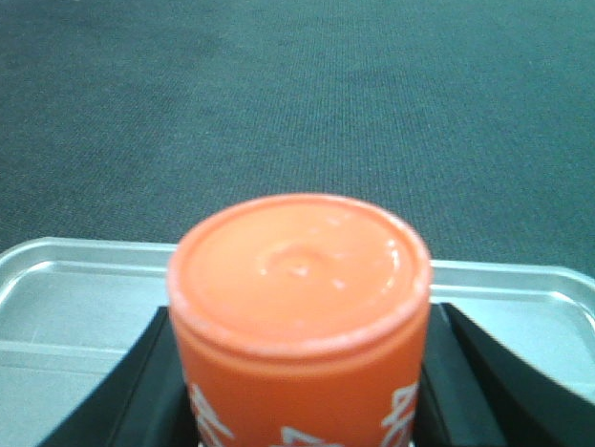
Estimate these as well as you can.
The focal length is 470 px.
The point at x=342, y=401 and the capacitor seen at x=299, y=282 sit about 1.9 cm from each other.
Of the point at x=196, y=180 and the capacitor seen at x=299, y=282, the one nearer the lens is the capacitor seen at x=299, y=282.
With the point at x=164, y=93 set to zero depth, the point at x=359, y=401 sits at -23.5 cm.
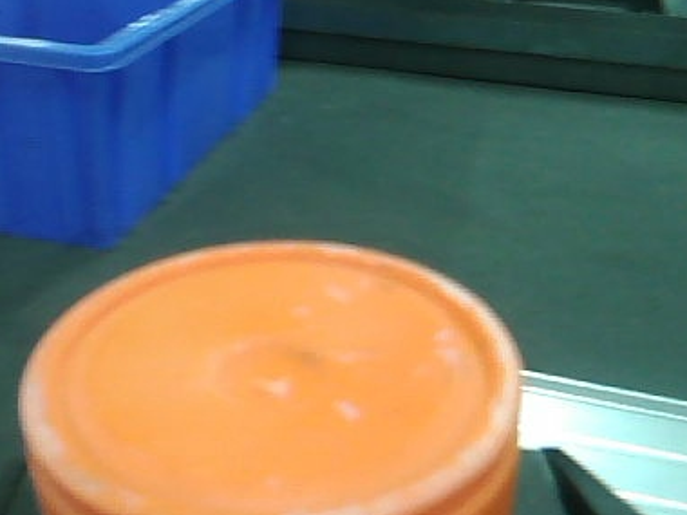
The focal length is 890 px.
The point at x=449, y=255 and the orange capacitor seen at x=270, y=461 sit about 67.5 cm from each other.
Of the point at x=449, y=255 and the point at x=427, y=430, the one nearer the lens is the point at x=427, y=430.
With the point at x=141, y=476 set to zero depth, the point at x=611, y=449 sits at 46.8 cm.
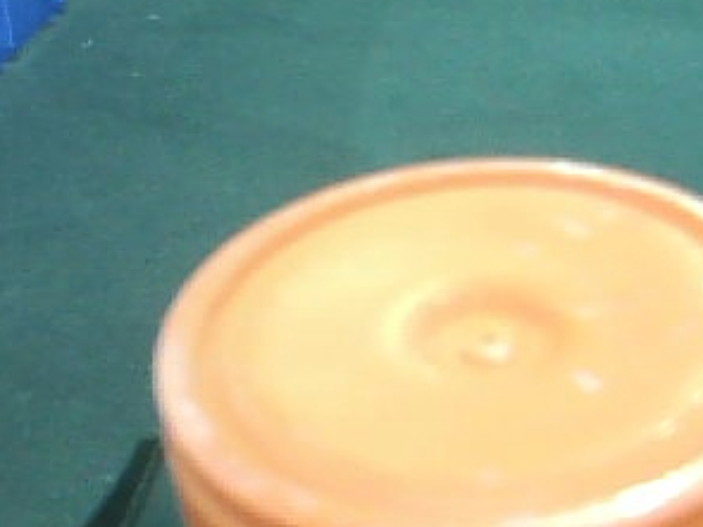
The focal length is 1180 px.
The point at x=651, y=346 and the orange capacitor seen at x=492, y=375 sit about 1.2 cm from each other.
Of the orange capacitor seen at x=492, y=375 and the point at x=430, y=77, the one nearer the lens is the orange capacitor seen at x=492, y=375.
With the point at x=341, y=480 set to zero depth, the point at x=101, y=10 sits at 92.1 cm.
